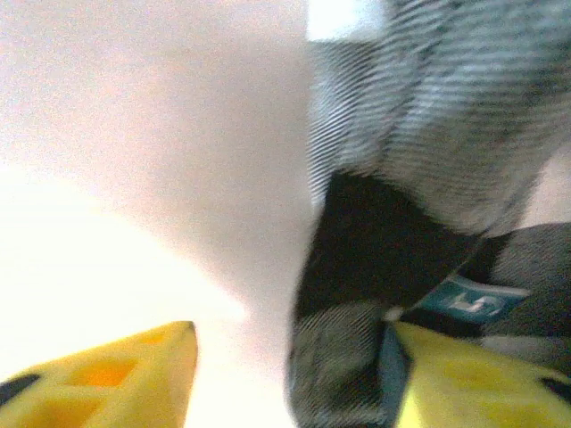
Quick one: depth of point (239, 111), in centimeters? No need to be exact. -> About 10 cm from the camera.
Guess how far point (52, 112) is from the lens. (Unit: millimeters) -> 97 mm or so.
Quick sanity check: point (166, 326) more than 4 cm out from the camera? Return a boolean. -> True
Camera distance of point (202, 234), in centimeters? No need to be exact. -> Approximately 11 cm.
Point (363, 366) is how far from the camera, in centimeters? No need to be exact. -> I'd say 10 cm.
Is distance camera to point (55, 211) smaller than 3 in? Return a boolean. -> False
